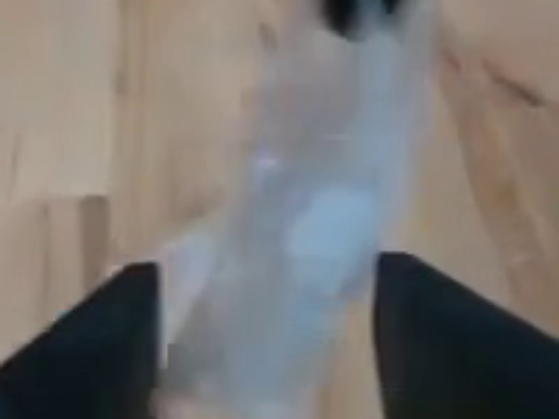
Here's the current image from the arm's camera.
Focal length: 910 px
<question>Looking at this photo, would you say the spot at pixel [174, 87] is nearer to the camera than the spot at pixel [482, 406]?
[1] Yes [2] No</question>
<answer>[2]</answer>
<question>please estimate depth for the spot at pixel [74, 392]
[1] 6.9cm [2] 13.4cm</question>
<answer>[1]</answer>
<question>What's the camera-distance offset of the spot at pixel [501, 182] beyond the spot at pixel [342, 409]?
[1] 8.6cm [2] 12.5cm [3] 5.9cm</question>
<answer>[3]</answer>
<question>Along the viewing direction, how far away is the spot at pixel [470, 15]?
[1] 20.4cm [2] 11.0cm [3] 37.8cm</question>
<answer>[3]</answer>
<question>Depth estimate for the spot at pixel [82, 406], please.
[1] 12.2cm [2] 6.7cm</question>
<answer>[2]</answer>
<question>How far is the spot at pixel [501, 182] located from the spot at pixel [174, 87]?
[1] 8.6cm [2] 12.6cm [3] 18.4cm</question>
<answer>[2]</answer>
